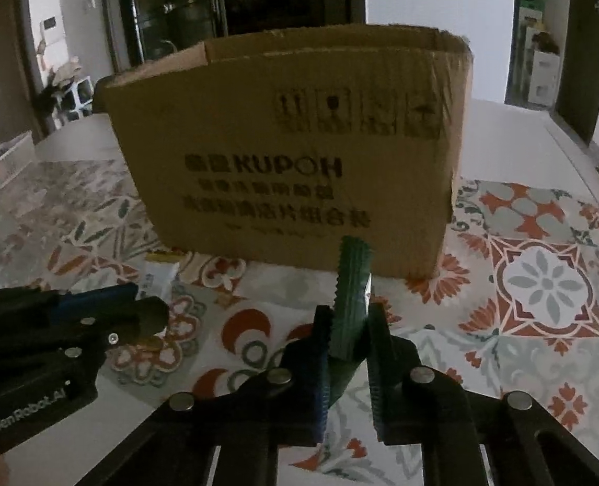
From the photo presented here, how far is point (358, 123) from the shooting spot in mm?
142

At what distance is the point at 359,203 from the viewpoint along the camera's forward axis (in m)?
0.176

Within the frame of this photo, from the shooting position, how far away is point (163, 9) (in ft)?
4.409

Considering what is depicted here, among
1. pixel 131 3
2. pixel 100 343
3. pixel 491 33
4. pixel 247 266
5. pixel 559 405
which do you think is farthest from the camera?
pixel 131 3

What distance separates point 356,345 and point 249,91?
126 millimetres

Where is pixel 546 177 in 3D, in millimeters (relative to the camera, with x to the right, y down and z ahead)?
(274, -72, 278)

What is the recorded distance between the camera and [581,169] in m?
0.280

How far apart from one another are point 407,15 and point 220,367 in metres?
1.305

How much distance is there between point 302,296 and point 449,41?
0.207m

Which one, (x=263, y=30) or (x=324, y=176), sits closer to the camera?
(x=324, y=176)

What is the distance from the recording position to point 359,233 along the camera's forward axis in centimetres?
19.3

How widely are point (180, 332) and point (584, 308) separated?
0.937 ft

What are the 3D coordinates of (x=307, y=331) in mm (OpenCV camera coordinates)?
(4, 55, 195)

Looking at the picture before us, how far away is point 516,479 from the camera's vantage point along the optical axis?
42 mm

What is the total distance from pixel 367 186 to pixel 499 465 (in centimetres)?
14.3

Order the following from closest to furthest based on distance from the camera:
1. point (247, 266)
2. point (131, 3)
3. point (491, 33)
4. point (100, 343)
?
1. point (100, 343)
2. point (247, 266)
3. point (491, 33)
4. point (131, 3)

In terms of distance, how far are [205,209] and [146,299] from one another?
3.67 inches

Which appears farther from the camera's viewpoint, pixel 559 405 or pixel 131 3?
pixel 131 3

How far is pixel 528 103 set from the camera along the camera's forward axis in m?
2.389

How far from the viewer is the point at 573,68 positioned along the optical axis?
1795 mm

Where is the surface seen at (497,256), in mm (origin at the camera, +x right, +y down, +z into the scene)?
(149, 12, 212)

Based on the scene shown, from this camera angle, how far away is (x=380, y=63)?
0.391 ft

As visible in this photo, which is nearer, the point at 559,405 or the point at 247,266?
the point at 559,405
